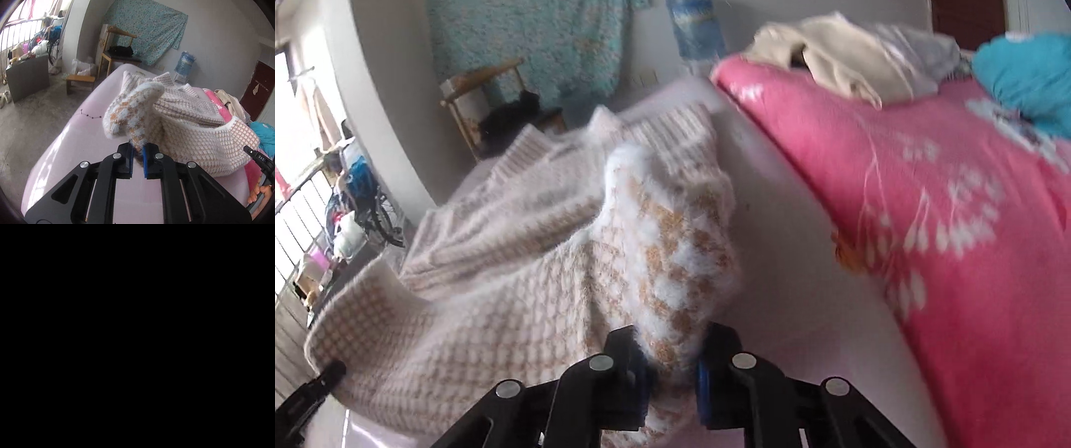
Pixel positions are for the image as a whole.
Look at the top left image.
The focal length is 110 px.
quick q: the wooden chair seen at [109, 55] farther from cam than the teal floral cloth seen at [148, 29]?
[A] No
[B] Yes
A
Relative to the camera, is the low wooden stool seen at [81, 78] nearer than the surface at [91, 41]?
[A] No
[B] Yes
B
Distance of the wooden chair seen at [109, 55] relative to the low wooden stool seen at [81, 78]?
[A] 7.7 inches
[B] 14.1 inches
B
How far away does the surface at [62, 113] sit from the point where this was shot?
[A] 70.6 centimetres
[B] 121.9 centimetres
A
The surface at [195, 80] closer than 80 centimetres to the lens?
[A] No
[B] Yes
A
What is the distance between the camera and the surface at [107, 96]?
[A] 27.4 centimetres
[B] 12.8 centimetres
A
